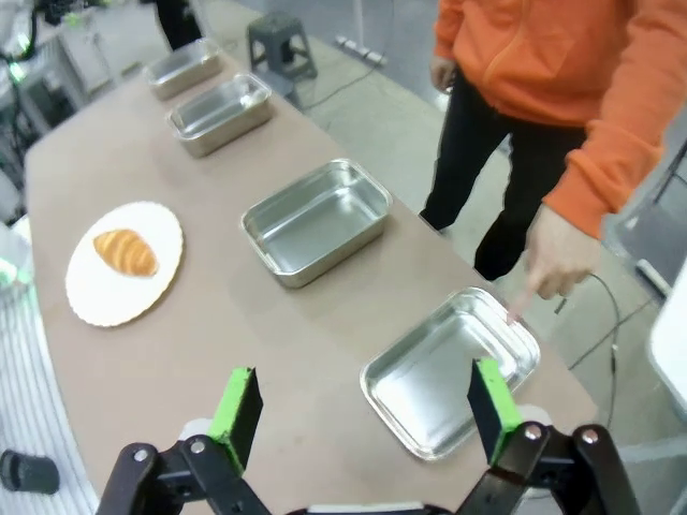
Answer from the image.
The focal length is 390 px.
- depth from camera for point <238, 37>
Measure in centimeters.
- 256.2 cm
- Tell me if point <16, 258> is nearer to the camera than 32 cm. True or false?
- false
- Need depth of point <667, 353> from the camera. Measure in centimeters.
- 41.2 cm
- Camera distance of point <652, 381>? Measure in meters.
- 1.145 m
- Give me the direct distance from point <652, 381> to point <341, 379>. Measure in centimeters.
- 145.5 cm
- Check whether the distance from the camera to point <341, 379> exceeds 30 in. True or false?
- false
